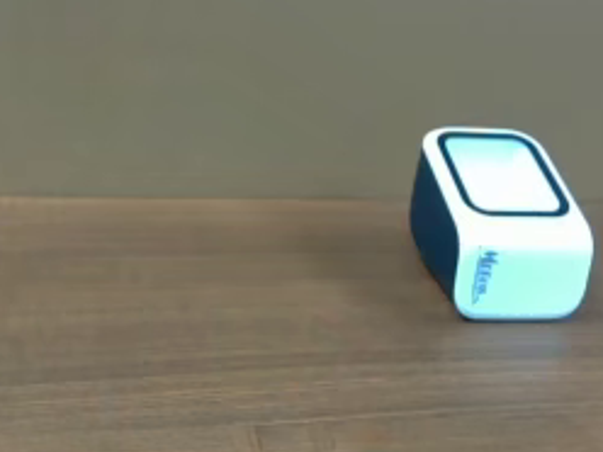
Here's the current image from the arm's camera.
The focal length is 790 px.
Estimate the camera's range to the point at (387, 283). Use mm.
Approximately 541 mm
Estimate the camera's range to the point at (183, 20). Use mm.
Approximately 575 mm
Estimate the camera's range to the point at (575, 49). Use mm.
Approximately 649 mm
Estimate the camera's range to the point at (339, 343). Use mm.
Approximately 464 mm
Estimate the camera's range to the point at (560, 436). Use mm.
Approximately 410 mm
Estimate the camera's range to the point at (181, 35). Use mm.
Approximately 578 mm
